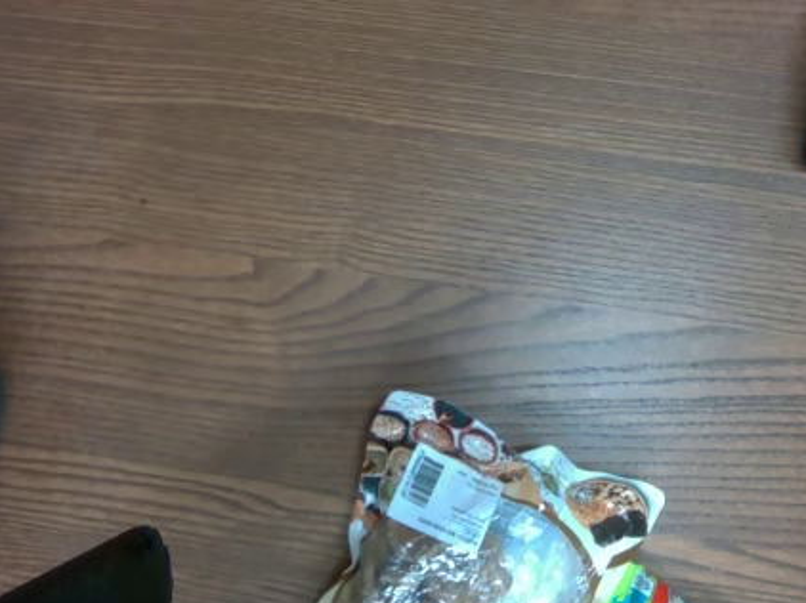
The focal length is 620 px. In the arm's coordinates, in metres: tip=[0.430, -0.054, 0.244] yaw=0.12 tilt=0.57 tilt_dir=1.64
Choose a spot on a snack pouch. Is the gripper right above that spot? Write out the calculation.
Snack pouch: pixel (495, 533)
Spot straight below the gripper: (473, 460)
Offset right in the picture ~ 0.011 m
Offset up in the picture ~ -0.035 m
Picture right, in the arm's axes = (cos(yaw), sin(yaw)) = (cos(0.12), sin(0.12)) = (0.993, 0.120)
Picture up, in the arm's axes = (-sin(yaw), cos(yaw)) = (-0.120, 0.993)
Move = offset right * picture right + offset up * picture up = 0.011 * (0.993, 0.120) + (-0.035) * (-0.120, 0.993) = (0.015, -0.033) m
Goal = tip + move = (0.430, -0.054) + (0.015, -0.033) = (0.445, -0.087) m
Distance to move = sqrt(0.015**2 + (-0.033)**2) = 0.036 m
Lined up (within 0.02 m)? 0.036 >= 0.02, so no
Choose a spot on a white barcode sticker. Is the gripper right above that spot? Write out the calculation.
White barcode sticker: pixel (444, 502)
Spot straight below the gripper: (473, 460)
Offset right in the picture ~ -0.015 m
Offset up in the picture ~ -0.020 m
Picture right, in the arm's axes = (cos(yaw), sin(yaw)) = (cos(0.12), sin(0.12)) = (0.993, 0.120)
Picture up, in the arm's axes = (-sin(yaw), cos(yaw)) = (-0.120, 0.993)
Move = offset right * picture right + offset up * picture up = -0.015 * (0.993, 0.120) + (-0.020) * (-0.120, 0.993) = (-0.012, -0.022) m
Goal = tip + move = (0.430, -0.054) + (-0.012, -0.022) = (0.418, -0.076) m
Distance to move = sqrt((-0.012)**2 + (-0.022)**2) = 0.025 m
Lined up (within 0.02 m)? 0.025 >= 0.02, so no
